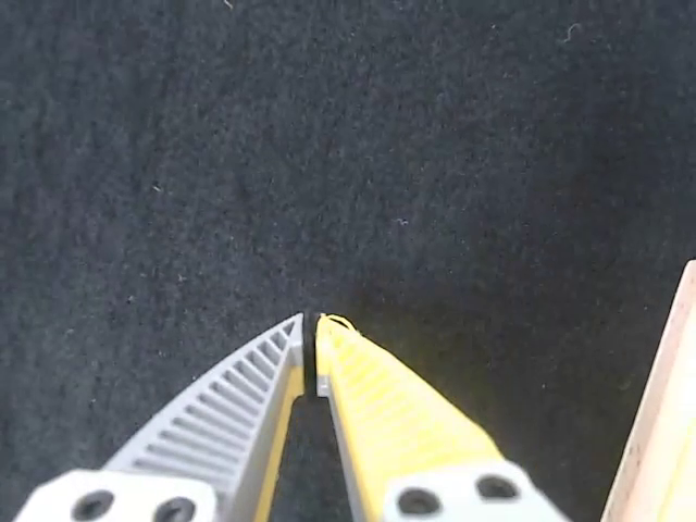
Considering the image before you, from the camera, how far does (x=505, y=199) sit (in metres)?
0.148

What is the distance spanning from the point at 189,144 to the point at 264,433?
0.296 feet

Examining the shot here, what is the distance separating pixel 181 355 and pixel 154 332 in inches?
0.40

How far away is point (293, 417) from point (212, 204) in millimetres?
66

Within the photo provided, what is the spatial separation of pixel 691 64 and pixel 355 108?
10.4cm

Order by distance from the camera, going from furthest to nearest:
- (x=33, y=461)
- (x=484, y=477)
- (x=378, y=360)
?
(x=33, y=461) > (x=378, y=360) > (x=484, y=477)

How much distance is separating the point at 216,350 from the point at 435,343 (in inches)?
2.53

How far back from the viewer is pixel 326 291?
0.479ft

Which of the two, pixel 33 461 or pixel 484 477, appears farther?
pixel 33 461

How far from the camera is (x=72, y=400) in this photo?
0.469 feet

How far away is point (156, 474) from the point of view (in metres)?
0.078

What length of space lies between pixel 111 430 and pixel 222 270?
2.19 inches

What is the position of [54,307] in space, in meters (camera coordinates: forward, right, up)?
(0.144, -0.081, -0.015)

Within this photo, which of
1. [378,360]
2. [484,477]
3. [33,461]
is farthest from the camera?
[33,461]

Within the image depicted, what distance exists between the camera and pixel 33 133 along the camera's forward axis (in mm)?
145

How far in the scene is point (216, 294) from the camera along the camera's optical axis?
5.71 inches

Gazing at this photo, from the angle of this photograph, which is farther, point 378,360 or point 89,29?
point 89,29

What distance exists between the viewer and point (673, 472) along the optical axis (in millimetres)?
141

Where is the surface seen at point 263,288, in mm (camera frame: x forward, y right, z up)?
(146, -21, -10)

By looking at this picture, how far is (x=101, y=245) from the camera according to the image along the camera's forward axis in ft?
0.474

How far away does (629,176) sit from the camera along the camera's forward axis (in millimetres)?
149

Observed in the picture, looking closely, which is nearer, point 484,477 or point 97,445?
point 484,477

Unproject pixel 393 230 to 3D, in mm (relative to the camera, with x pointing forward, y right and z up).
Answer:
(147, 17, 7)
